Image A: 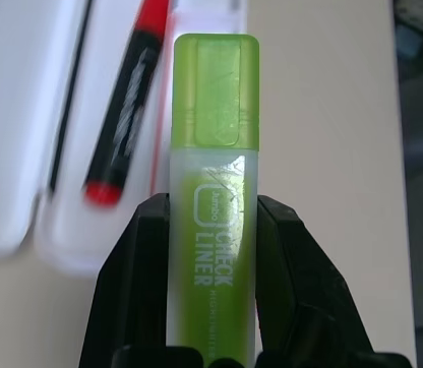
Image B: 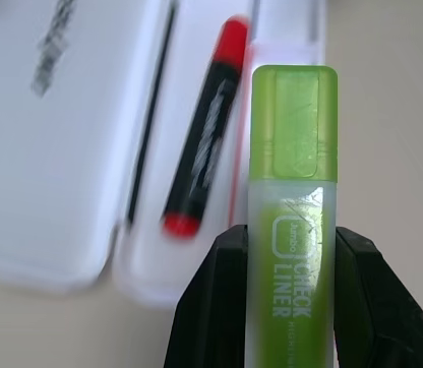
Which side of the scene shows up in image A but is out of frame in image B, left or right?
right
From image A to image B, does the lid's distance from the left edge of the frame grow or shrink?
grow
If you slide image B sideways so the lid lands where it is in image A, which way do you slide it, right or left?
left
